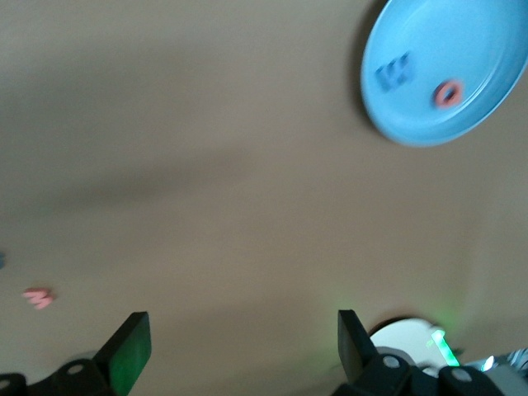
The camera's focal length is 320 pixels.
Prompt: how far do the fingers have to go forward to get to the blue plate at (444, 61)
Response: 22.3 cm

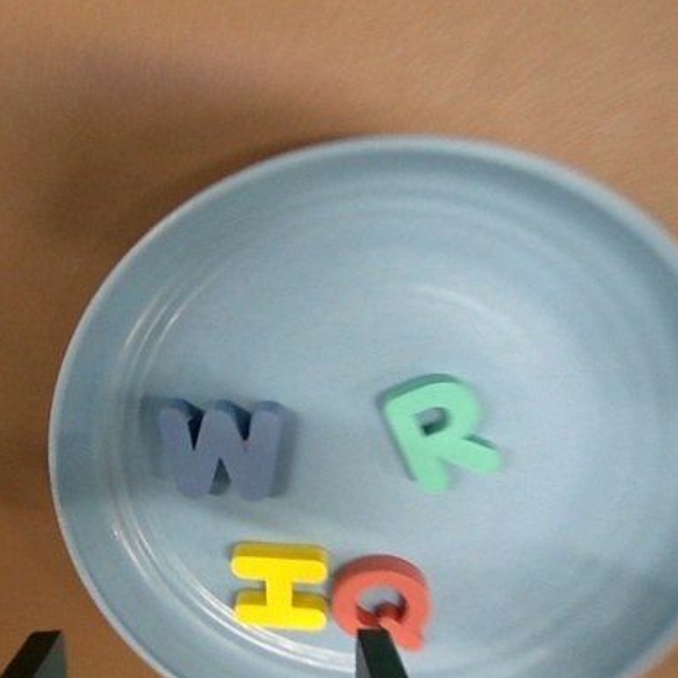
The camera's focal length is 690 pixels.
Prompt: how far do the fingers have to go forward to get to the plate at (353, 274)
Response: 4.3 cm

